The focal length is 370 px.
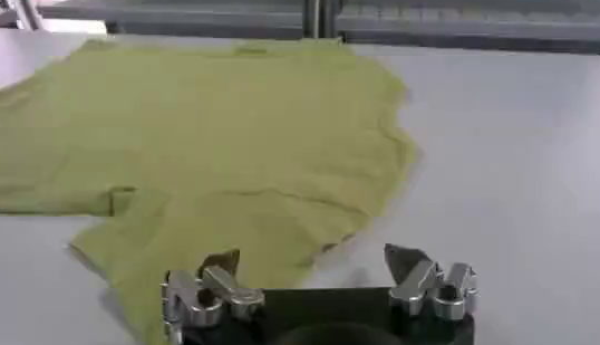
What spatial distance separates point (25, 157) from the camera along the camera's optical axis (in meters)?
0.364

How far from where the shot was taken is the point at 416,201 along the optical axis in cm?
30.8

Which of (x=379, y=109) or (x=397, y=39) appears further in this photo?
(x=397, y=39)

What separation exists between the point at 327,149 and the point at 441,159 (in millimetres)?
112

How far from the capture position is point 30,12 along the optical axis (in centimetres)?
194.7

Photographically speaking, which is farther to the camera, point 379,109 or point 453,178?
point 379,109

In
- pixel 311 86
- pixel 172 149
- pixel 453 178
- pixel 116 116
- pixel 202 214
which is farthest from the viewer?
pixel 311 86

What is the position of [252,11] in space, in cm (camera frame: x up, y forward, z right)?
(48.3, 112.2, -14.2)

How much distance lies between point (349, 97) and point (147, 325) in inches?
13.42

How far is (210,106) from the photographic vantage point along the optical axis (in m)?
0.445

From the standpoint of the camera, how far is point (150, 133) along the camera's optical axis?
15.61 inches

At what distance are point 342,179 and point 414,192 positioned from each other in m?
0.063

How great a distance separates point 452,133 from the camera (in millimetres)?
398

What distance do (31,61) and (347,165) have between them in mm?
545

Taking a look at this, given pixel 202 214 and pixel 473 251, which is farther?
pixel 202 214

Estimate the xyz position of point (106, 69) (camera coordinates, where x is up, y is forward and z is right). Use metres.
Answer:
(0.151, 0.549, -0.285)

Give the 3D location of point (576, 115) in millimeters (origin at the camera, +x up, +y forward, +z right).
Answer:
(67, 427, 326)

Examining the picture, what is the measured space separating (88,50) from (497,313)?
0.687 m

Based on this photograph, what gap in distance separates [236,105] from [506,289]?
0.337 m

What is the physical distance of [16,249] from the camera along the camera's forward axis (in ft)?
0.899

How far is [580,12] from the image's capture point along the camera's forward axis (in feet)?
3.454

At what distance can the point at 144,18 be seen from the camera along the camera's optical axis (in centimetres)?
115.9

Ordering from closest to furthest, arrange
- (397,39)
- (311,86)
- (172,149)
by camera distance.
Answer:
(172,149) → (311,86) → (397,39)
